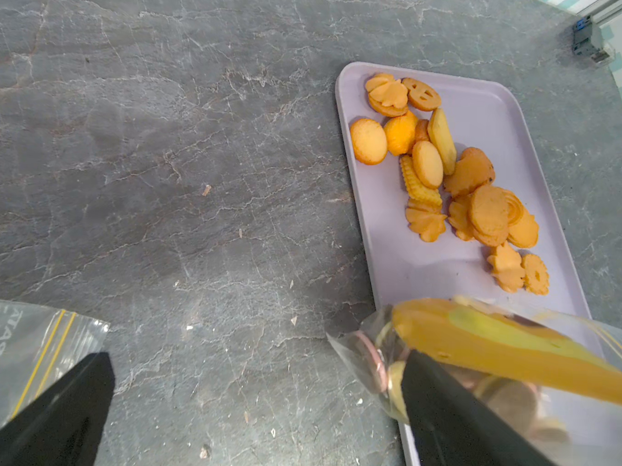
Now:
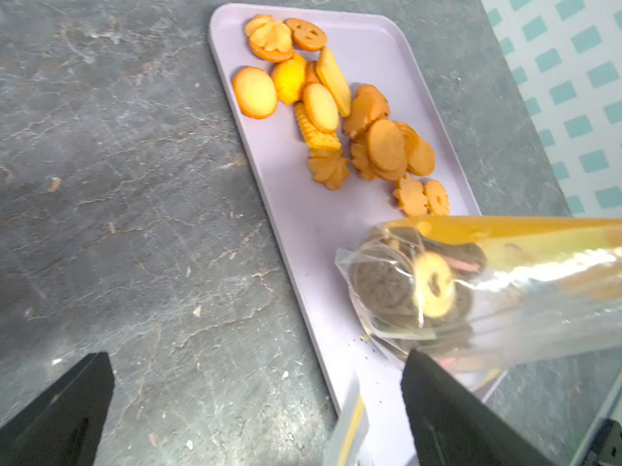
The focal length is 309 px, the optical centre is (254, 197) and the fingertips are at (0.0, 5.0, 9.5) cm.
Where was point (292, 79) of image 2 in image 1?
[403, 133]
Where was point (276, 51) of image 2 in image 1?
[392, 107]
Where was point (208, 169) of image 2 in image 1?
[319, 200]
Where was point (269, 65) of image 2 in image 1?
[383, 118]
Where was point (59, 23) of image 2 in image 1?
[226, 67]
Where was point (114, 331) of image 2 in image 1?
[231, 317]
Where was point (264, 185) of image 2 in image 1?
[365, 224]
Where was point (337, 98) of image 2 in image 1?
[443, 156]
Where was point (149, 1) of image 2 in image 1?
[291, 54]
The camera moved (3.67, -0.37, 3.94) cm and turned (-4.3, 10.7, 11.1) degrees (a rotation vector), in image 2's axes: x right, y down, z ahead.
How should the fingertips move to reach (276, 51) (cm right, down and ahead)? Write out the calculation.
In image 1: (392, 107)
Lens distortion: small
Without the rotation = (392, 107) rotated by (4.3, -10.7, -11.1) degrees = (309, 68)
Parallax in x = 309 − 276 = 33 px
Pixels from centre = 309 − 254 = 55 px
Depth = (focal length × move right − pixels from centre × move ahead) ÷ parallax = (309 × 3.67 − 55 × 3.94) ÷ 33 = (1134.03 − 216.7) ÷ 33 = 917.33 ÷ 33 = 27.8 cm
Right of the camera ≈ 2.0 cm
Down from the camera ≈ -12.3 cm
Offset = (right, down, depth) − fingertips = (2.0, -12.3, 27.8) − (0.0, 5.0, 9.5) = (2.0, -17.3, 18.3) cm
Is that point where the fingertips would close? no
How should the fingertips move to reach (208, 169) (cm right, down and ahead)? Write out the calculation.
In image 1: (319, 200)
Lens distortion: small
Without the rotation = (319, 200) rotated by (4.3, -10.7, -11.1) degrees = (258, 170)
Parallax in x = 258 − 208 = 50 px
Pixels from centre = 258 − 254 = 4 px
Depth = (focal length × move right − pixels from centre × move ahead) ÷ parallax = (309 × 3.67 − 4 × 3.94) ÷ 50 = (1134.03 − 15.76) ÷ 50 = 1118.27 ÷ 50 = 22.4 cm
Right of the camera ≈ -3.2 cm
Down from the camera ≈ -1.9 cm
Offset = (right, down, depth) − fingertips = (-3.2, -1.9, 22.4) − (0.0, 5.0, 9.5) = (-3.2, -6.9, 12.9) cm
Is that point where the fingertips would close? no
